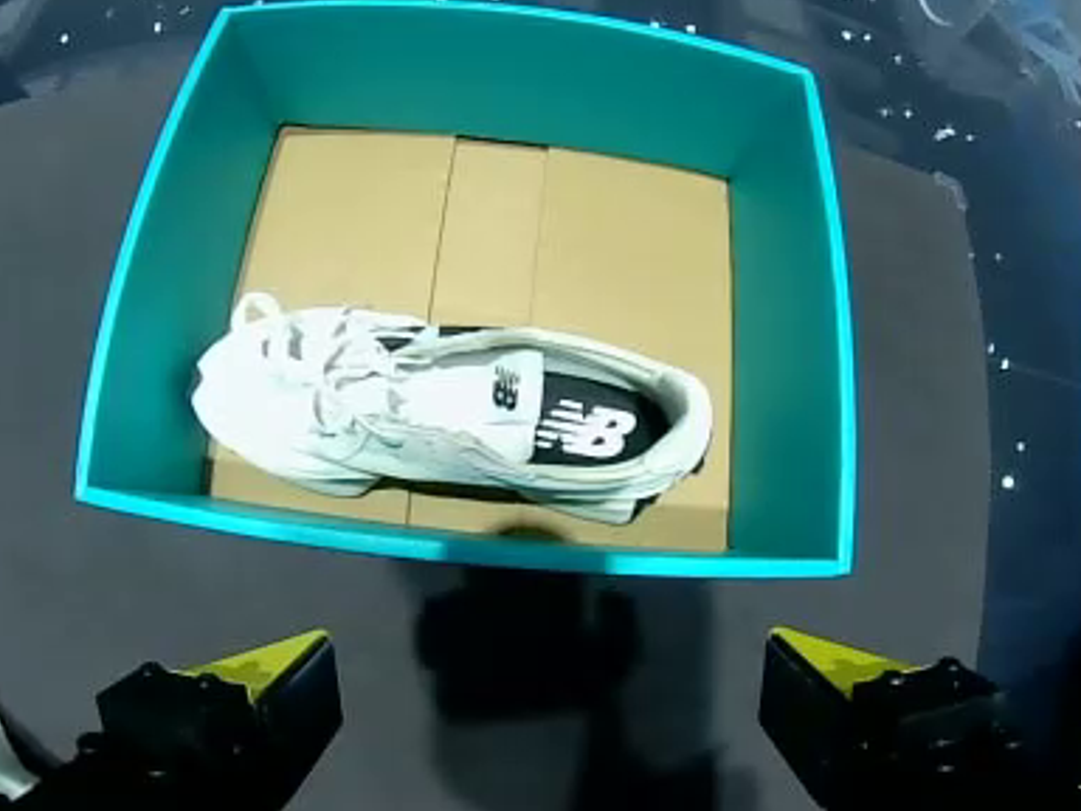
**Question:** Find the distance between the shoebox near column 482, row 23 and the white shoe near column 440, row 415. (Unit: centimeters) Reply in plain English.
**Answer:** Going straight from the shoebox near column 482, row 23 to the white shoe near column 440, row 415 covers 22.9 centimeters.

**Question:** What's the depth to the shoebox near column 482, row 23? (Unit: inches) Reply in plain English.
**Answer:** Relative to the camera, the shoebox near column 482, row 23 sits at a depth of 11.3 inches.

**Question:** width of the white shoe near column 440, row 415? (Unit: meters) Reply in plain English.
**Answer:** From the image, the width of the white shoe near column 440, row 415 is estimated at 0.076 meters.

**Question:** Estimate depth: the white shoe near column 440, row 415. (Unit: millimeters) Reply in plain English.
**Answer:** The white shoe near column 440, row 415 lies at roughly 279 millimeters from the camera.

